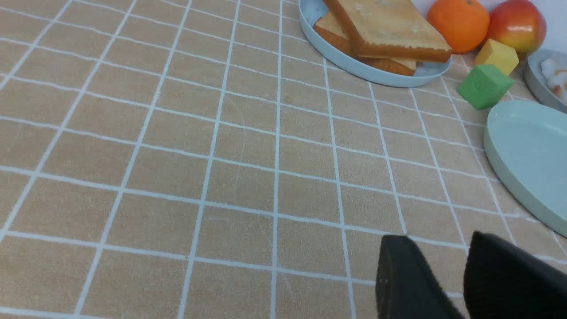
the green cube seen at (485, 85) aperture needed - 0.04 m
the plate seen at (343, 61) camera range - 0.40 m
